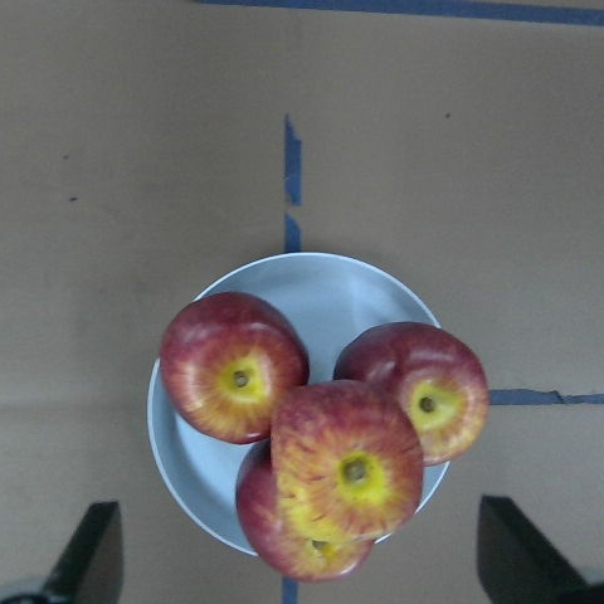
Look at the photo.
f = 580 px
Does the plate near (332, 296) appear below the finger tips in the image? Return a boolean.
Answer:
false
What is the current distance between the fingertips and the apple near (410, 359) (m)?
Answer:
0.147
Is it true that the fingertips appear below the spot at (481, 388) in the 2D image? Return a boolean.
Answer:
true
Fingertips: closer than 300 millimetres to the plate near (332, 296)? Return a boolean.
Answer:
true
